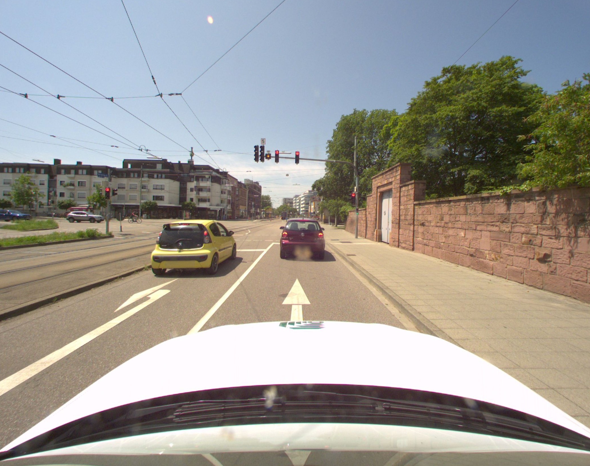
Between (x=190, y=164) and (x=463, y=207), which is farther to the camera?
(x=190, y=164)

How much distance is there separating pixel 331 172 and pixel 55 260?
26478 millimetres

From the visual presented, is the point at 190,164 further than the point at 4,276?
Yes

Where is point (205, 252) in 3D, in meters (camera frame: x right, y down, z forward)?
(-2.30, 0.47, 7.09)

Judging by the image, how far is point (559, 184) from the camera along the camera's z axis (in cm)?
454

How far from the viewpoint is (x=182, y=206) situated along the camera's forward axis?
69.7m

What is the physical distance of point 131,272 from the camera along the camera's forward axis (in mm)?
7423

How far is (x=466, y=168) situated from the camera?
15.7 meters

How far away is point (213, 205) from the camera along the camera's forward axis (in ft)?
247

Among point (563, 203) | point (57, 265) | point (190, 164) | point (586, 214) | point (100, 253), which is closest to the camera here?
point (586, 214)

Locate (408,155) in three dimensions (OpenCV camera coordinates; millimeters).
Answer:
(7458, -5110, 17787)

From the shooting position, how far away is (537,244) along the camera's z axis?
5325 mm

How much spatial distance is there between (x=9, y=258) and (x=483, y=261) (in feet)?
46.4

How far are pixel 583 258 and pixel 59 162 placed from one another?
92774 mm

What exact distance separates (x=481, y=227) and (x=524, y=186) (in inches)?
61.9

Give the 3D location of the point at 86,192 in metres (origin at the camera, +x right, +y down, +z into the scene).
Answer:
(-49.89, -9.57, 65.74)

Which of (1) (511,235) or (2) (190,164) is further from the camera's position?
(2) (190,164)

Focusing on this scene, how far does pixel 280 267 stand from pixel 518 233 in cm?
578

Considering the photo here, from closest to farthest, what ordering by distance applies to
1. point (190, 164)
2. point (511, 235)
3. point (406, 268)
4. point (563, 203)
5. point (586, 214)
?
point (586, 214) < point (563, 203) < point (511, 235) < point (406, 268) < point (190, 164)

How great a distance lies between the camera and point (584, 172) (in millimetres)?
3840

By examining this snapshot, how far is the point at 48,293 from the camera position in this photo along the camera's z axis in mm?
5216

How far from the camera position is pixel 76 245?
12.8 metres

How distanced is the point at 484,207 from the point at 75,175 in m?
83.0
